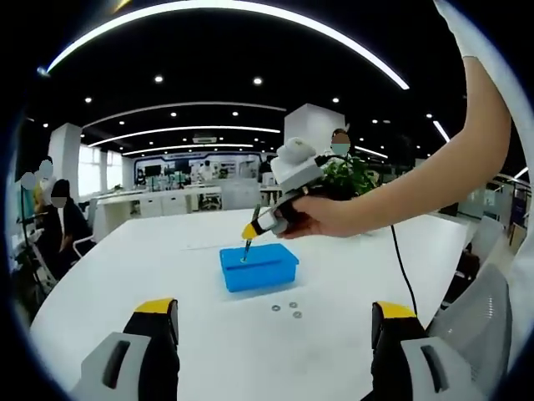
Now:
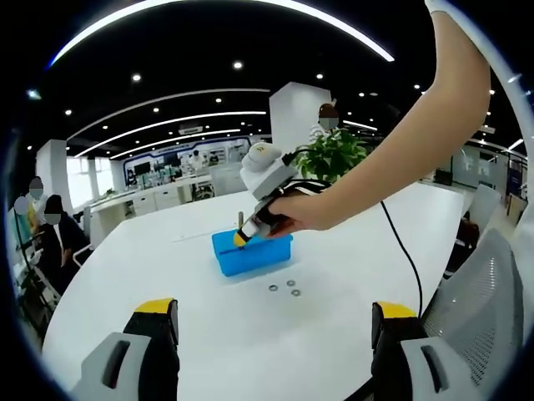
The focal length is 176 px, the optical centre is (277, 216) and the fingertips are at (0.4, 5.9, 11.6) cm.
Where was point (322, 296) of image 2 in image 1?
[323, 320]
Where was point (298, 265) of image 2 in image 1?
[302, 288]
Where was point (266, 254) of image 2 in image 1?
[271, 274]
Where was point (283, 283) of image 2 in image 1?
[285, 304]
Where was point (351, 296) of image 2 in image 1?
[352, 321]
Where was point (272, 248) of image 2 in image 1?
[278, 269]
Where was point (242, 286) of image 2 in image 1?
[245, 304]
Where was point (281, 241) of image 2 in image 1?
[288, 262]
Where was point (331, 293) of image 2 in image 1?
[333, 317]
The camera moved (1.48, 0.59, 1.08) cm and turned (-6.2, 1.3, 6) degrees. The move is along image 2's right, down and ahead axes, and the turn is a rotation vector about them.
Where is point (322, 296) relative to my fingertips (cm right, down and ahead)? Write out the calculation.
Same point in image 1: (323, 320)
Lens distortion: too large to triangulate
Depth ≈ 26.7 cm
Right of the camera ≈ 7.6 cm
Down from the camera ≈ 13.4 cm
From the fingertips = (right, down, depth) - fingertips = (7.6, 13.4, 26.7) - (0.4, 5.9, 11.6) = (7.2, 7.5, 15.1) cm
If I closed now, would that point be between the fingertips? no
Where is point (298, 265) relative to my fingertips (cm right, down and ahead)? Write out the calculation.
Same point in image 1: (302, 288)
Lens distortion: small
Corrected for the turn = (302, 288) rotated by (6.2, -1.3, -6) degrees = (303, 264)
Shift in x = 303 - 298 = 5 px, too small to triangulate
Depth ≈ 36.3 cm
Right of the camera ≈ 4.5 cm
Down from the camera ≈ 10.3 cm
From the fingertips = (right, down, depth) - fingertips = (4.5, 10.3, 36.3) - (0.4, 5.9, 11.6) = (4.1, 4.4, 24.7) cm
If I closed now, would that point be between the fingertips? no
